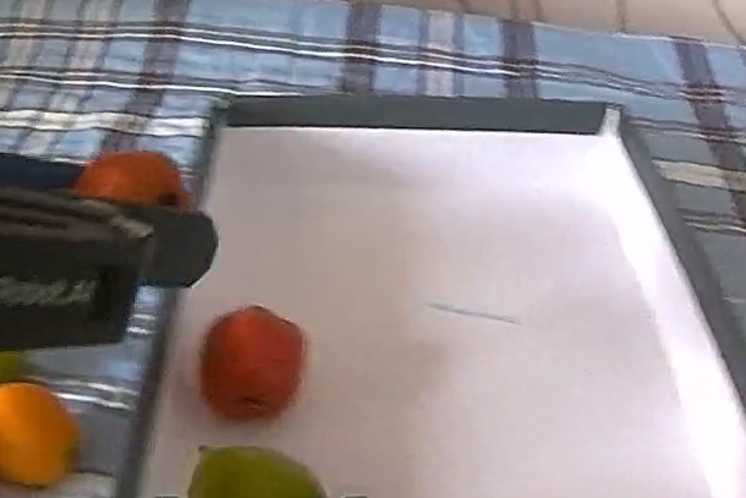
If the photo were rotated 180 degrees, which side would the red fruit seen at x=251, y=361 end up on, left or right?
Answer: right
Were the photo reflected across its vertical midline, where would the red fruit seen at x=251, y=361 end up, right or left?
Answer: right
